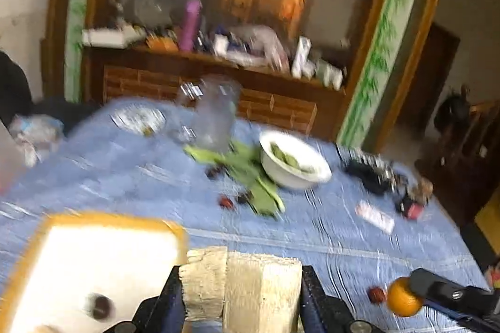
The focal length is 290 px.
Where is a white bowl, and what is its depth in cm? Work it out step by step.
Position in the image: (282, 174)
Opposite edges: (260, 145), (323, 182)
Size in the image = sqrt((323 - 260)^2 + (182 - 145)^2) = 73 px
Physical size: about 13.5 cm
Distance from the camera = focal length * physical size / size in the image = 290 * 13.5 / 73 = 53.6 cm
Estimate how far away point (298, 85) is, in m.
1.142
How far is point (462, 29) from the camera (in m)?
2.909
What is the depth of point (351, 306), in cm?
34.9
